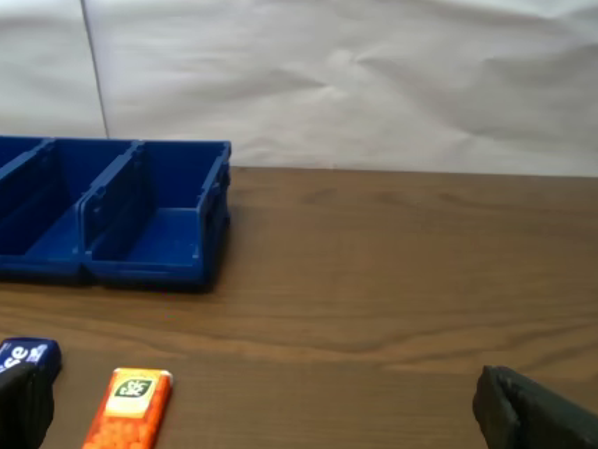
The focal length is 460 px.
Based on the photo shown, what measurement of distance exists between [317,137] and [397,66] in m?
0.128

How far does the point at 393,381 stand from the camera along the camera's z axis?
31.4 cm

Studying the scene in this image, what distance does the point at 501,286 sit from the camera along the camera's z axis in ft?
1.352

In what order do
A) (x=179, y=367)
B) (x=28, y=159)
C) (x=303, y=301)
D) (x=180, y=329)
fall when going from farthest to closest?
(x=28, y=159) > (x=303, y=301) > (x=180, y=329) > (x=179, y=367)

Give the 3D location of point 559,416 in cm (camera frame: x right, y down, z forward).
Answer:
(4.4, 3.2, 7.9)

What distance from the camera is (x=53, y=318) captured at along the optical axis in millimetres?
351

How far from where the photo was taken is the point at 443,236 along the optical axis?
0.481 meters

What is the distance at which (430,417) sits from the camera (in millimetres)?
290

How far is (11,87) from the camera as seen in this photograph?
1.857 ft

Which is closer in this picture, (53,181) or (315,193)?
(53,181)

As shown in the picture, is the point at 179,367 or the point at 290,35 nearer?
the point at 179,367

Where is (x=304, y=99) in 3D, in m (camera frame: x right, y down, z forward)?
(0.006, -0.154, 0.568)

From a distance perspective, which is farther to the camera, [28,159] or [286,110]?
[286,110]

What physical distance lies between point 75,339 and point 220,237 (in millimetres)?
159

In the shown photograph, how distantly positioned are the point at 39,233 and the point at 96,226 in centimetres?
11.7

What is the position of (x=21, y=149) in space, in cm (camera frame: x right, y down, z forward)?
(-30.1, -8.1, 47.3)

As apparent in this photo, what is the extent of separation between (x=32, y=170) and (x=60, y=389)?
0.236 m

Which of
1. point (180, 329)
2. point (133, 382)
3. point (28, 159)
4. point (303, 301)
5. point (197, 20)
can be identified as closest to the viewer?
point (133, 382)

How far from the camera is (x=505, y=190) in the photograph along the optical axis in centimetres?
58.3

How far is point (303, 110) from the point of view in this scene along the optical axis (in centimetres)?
57.5

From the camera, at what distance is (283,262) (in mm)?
431

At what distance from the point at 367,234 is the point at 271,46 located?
0.815ft

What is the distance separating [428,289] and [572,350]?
0.111m
